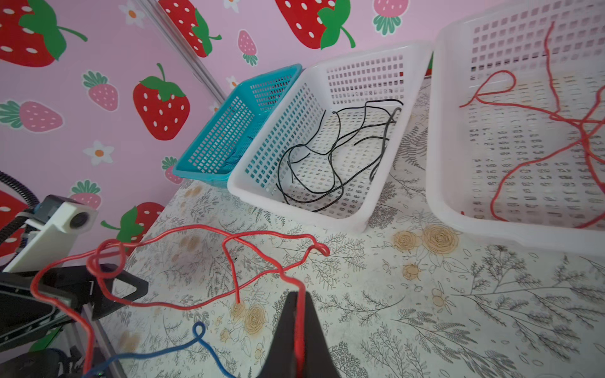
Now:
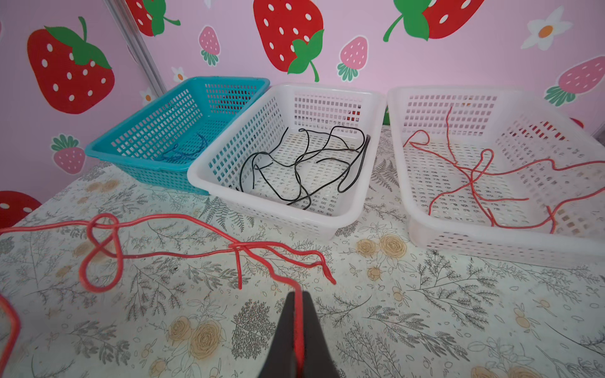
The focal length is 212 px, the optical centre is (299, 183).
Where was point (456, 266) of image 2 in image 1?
[534, 268]
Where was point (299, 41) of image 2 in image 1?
[325, 9]
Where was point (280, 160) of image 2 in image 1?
[318, 148]
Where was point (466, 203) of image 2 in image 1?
[570, 174]
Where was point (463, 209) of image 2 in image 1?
[561, 184]
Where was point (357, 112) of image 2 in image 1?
[400, 73]
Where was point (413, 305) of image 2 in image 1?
[458, 313]
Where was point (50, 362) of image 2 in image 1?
[171, 319]
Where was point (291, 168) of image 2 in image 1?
[327, 156]
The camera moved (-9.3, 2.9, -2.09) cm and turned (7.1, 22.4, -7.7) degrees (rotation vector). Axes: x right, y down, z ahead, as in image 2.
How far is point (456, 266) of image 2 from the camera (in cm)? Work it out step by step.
Same point in image 1: (534, 268)
Lens distortion: small
Corrected for the turn = (534, 268) rotated by (-7.1, -22.4, 7.7) degrees = (397, 293)
Shift in x = 397 - 456 = -59 px
Pixels from centre = 397 - 299 = 98 px
Depth = (focal length · move right - pixels from centre · move ahead) / shift = (212 · (-9.3) - 98 · (-2.09)) / (-59) = (-1971.6 - (-204.82)) / (-59) = -1766.78 / (-59) = 29.9 cm
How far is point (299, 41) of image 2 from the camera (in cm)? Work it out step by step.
Same point in image 1: (325, 9)
Lens distortion: small, but non-square pixels can throw off triangulation
Estimated depth ≈ 52.9 cm
